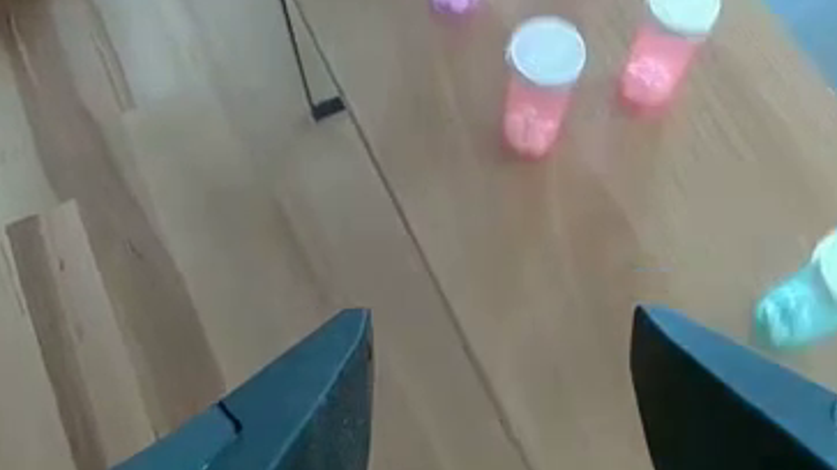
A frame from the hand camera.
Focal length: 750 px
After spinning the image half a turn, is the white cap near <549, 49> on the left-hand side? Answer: Yes.
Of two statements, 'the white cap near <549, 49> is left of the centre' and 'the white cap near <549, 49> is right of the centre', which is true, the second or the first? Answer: The second.
